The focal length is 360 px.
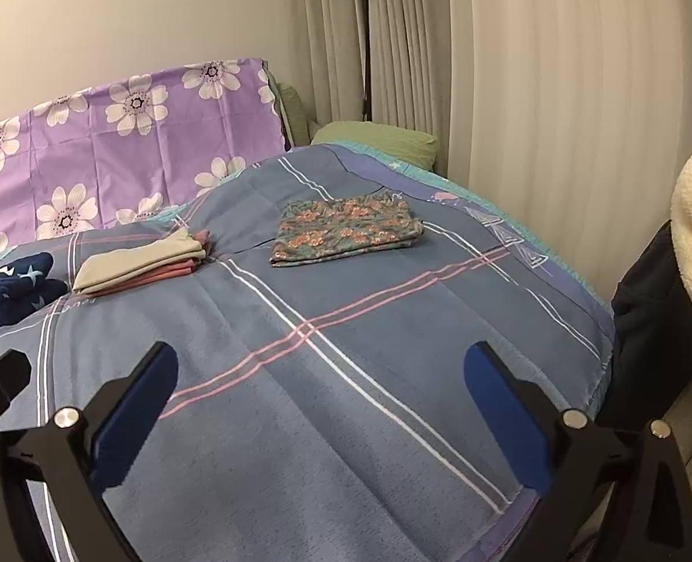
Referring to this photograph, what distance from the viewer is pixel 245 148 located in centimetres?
117.5

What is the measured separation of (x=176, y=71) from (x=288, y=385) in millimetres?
1280

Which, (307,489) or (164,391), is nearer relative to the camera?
(164,391)

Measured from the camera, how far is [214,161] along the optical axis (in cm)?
112.0

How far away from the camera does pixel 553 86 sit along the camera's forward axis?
2.188 feet

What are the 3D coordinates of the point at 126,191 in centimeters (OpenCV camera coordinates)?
(-70.8, -27.5, 96.1)

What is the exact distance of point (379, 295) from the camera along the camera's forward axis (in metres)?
0.415

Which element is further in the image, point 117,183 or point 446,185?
point 117,183

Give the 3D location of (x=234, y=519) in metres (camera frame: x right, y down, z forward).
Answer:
(-0.075, 0.173, 0.203)

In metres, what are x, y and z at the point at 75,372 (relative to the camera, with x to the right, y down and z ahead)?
(-0.291, 0.110, 0.296)

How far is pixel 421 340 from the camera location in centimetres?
35.8

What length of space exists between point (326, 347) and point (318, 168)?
1.936ft

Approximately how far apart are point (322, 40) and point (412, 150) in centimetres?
80.2

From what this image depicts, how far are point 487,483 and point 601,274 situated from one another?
776 millimetres

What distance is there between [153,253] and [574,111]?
3.073ft

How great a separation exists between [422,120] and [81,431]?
1.146m

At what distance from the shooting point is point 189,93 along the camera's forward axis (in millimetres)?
1076

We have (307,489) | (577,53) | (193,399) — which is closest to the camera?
(307,489)

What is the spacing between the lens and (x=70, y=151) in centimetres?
85.8

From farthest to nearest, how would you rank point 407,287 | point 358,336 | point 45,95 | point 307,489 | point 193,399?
point 45,95, point 407,287, point 358,336, point 193,399, point 307,489

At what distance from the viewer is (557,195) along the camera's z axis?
77.9 cm

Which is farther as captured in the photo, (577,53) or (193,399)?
(577,53)

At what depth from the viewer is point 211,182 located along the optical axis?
110.9 centimetres
